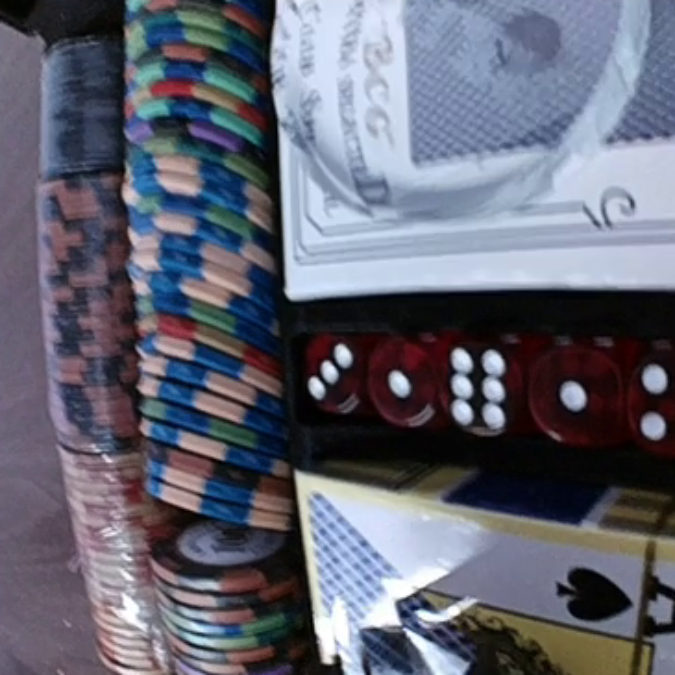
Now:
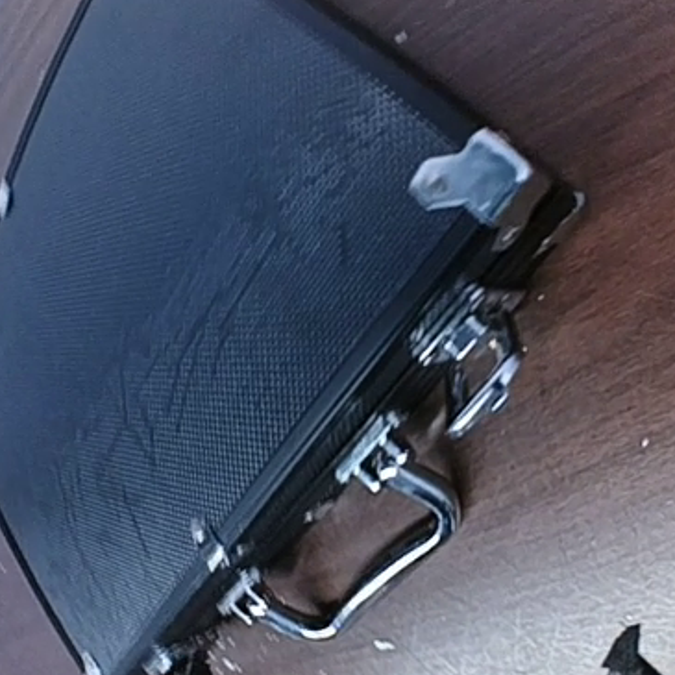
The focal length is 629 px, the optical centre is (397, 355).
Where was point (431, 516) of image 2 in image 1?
hidden
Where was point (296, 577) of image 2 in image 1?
hidden
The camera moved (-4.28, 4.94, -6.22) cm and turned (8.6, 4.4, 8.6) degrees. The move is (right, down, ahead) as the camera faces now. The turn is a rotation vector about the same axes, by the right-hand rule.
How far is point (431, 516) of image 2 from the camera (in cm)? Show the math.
In image 1: hidden, so can't triangulate
Estimated depth ≈ 21.8 cm
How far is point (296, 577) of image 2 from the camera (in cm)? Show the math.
In image 1: hidden, so can't triangulate
Estimated depth ≈ 25.5 cm
